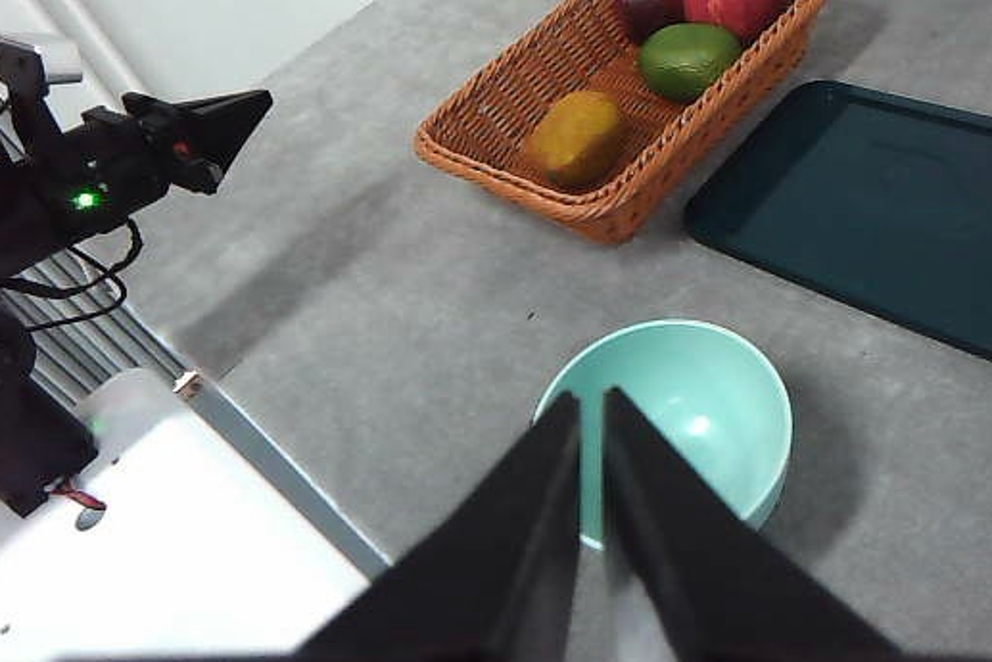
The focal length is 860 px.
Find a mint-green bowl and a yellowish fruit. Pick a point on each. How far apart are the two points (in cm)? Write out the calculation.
Mint-green bowl: pixel (755, 375), depth ≈ 39.6 cm
Yellowish fruit: pixel (576, 137), depth ≈ 56.2 cm
Gap across the image ≈ 14.9 cm
Depth gap = 56.2 - 39.6 = 16.6 cm
Distance = √(gap across the image² + depth gap²) = √(14.9² + 16.6²) = 22.3 cm
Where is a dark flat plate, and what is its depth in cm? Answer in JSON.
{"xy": [956, 223], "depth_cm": 48.7}
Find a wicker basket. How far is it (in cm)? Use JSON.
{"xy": [509, 106], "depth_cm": 64.6}
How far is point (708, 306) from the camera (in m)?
0.500
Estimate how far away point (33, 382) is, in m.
0.518
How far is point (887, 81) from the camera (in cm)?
59.5
